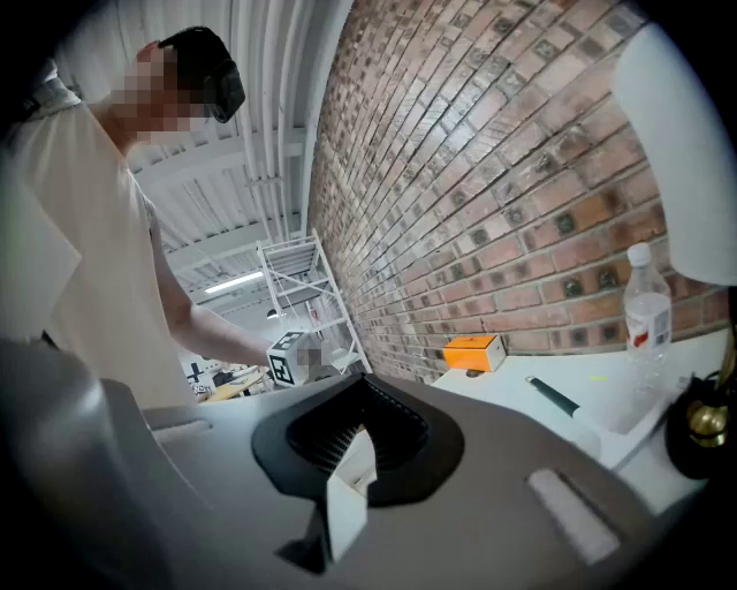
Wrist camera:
**Depth estimate for the spot at column 374, row 369, please. Answer in m. A rough figure will do.**
1.7 meters

